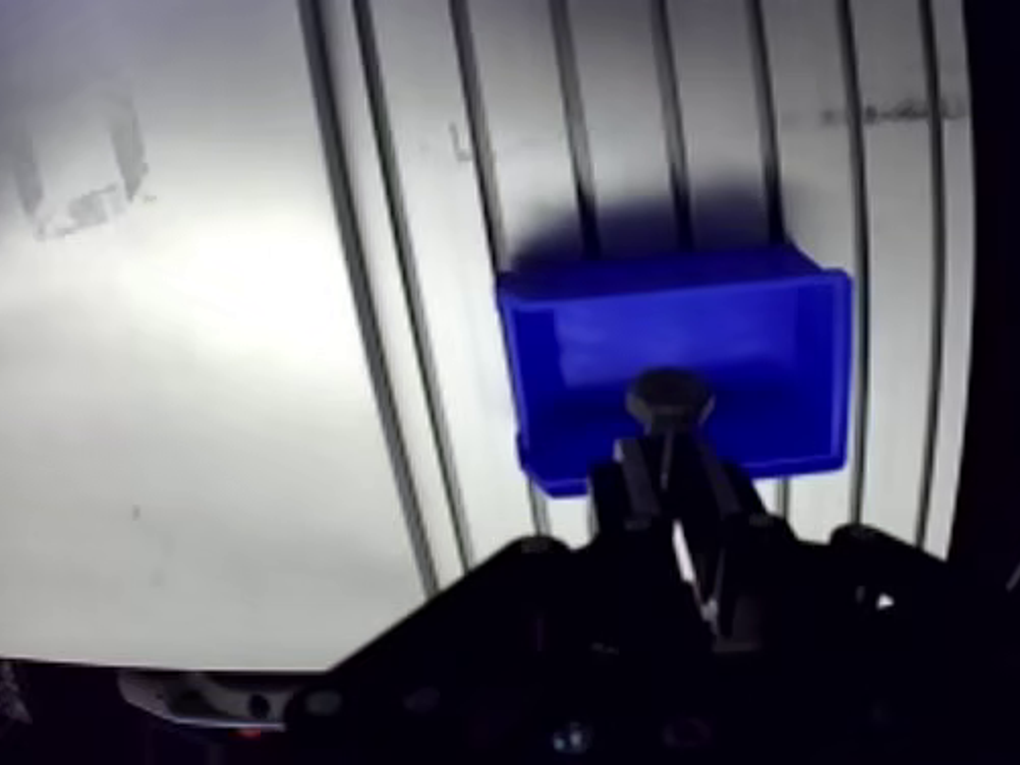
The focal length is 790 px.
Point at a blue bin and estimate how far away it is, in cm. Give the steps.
Location: (735, 318)
Opposite edges: (514, 384), (850, 353)
Size in pixels = sqrt((850 - 514)**2 + (384 - 353)**2) = 337 px
True size ~ 17.0 cm
Distance = focal length * true size / size in pixels = 790 * 17.0 / 337 = 39.9 cm
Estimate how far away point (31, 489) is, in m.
0.477
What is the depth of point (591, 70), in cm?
37.3
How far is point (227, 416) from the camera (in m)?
0.445
